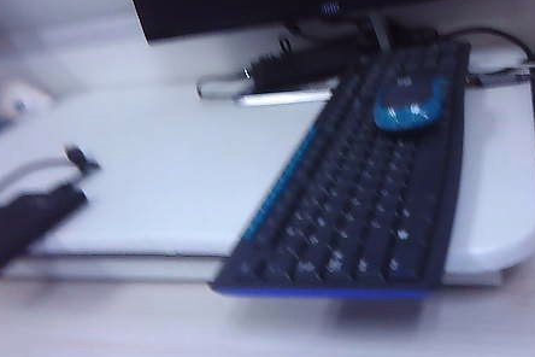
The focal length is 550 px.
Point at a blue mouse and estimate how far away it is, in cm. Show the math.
Position in the image: (410, 103)
Opposite edges: (375, 102), (442, 102)
Apparent size = 442 - 375 = 67 px
Real size ~ 5.4 cm
Depth = focal length * real size / apparent size = 550 * 5.4 / 67 = 44.3 cm
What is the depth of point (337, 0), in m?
0.647
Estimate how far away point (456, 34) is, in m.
0.714
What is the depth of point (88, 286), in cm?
50.0
